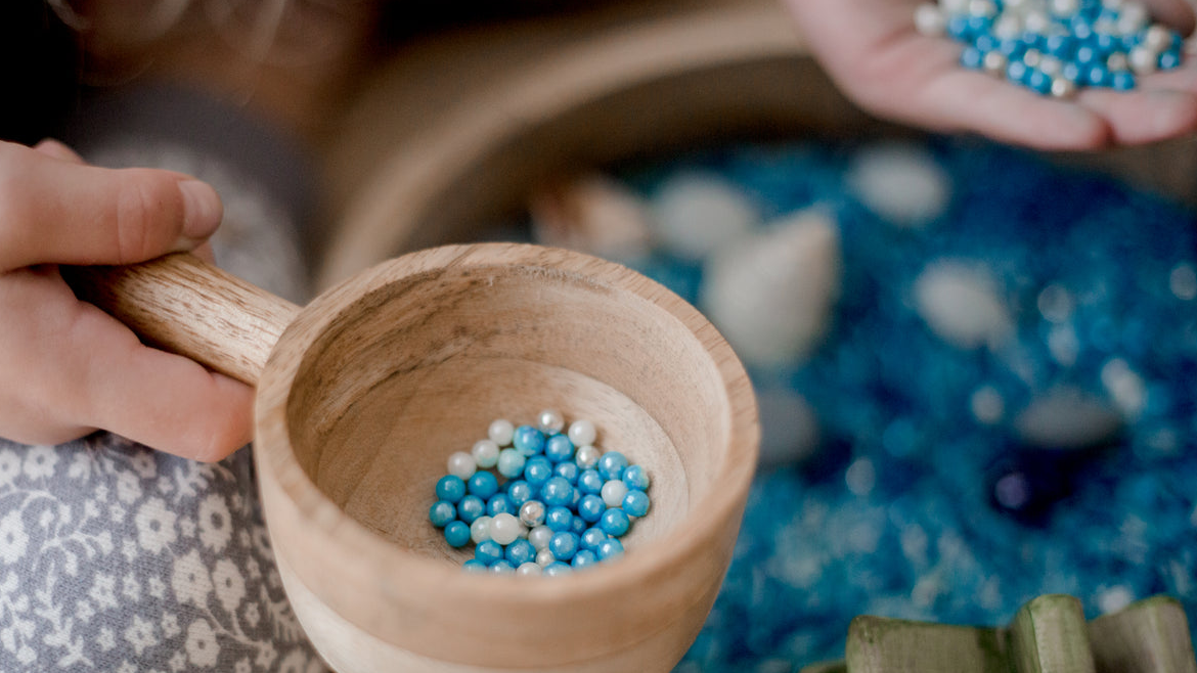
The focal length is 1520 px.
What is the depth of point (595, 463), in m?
0.28
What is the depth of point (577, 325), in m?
0.28
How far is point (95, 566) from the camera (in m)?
0.29
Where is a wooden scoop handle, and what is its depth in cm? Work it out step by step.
Position in the image: (191, 309)
Opposite edges: (64, 271), (277, 339)
Apparent size = √((277 − 64)² + (339 − 271)²) = 224 px
Physical size ≈ 4.0 cm
Depth = focal length × physical size / apparent size = 1520 × 4.0 / 224 = 27.1 cm
